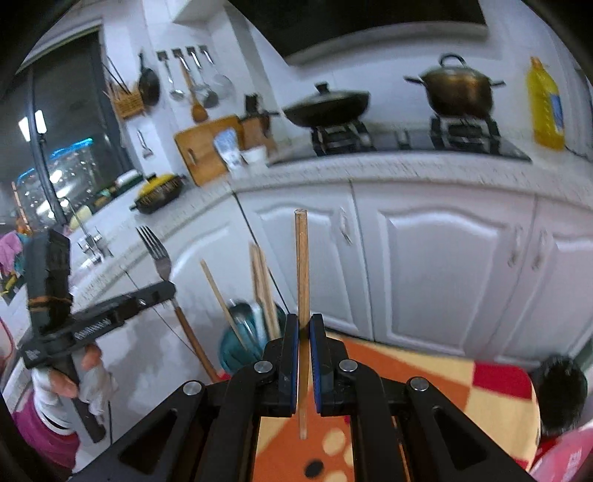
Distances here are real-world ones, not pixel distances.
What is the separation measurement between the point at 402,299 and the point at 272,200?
0.51 metres

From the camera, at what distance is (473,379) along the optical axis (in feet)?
0.83

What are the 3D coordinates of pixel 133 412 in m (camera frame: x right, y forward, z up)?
(-0.589, 0.520, -0.533)

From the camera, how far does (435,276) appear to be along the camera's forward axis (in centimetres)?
52.8

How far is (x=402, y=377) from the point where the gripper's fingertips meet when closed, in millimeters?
291

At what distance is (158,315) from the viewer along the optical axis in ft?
2.01

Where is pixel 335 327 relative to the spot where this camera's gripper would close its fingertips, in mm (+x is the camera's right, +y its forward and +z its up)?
(162, 851, -249)

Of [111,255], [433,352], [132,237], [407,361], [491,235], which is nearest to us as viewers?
[407,361]

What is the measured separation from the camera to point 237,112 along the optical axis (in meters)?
1.01

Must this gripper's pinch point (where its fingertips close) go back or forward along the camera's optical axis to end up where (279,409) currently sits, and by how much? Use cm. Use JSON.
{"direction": "back", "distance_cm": 6.4}

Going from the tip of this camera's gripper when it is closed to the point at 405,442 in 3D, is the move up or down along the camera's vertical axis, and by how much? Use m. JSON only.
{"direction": "down", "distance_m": 0.022}

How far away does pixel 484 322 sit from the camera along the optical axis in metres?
0.50

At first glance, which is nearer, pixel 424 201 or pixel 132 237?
pixel 424 201

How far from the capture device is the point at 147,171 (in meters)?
0.93

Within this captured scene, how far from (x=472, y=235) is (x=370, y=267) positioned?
0.31 metres

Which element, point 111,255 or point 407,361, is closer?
point 407,361

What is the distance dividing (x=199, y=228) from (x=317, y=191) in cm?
39.9

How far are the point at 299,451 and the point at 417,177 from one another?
0.53 meters

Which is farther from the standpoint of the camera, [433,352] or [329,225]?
[433,352]

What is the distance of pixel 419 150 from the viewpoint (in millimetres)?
415

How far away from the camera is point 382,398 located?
6.1cm

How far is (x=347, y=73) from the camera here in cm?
73.9

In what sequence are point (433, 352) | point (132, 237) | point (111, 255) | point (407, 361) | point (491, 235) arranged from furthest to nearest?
point (433, 352), point (132, 237), point (111, 255), point (491, 235), point (407, 361)

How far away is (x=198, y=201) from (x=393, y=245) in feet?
1.94

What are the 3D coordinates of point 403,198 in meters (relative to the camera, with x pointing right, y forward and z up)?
(0.234, 0.458, 0.145)

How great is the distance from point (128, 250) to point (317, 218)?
54.6cm

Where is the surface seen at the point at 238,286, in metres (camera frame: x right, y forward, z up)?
(-0.235, 0.873, -0.090)
